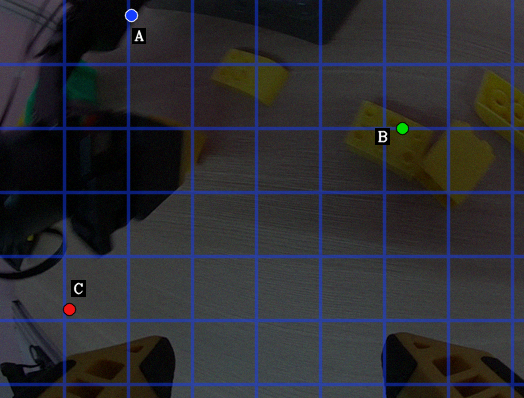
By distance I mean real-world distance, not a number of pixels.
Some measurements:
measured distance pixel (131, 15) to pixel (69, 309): 0.38 m
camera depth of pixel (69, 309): 0.31 m
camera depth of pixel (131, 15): 0.11 m
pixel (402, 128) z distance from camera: 0.15 m
